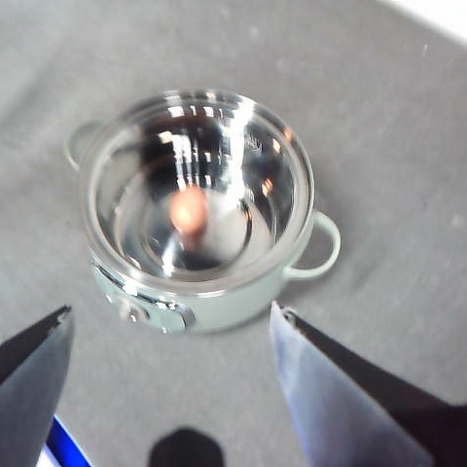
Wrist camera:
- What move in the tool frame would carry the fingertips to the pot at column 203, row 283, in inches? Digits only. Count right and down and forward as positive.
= +0.8, +4.4, +9.2
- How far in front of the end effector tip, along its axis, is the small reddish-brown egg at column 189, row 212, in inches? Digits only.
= 13.2
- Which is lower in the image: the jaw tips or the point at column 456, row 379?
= The point at column 456, row 379
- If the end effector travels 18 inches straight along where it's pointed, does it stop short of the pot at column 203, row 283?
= No
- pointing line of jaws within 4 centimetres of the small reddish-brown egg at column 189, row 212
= No
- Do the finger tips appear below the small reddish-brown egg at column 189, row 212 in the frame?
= Yes
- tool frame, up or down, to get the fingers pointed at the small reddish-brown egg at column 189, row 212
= down
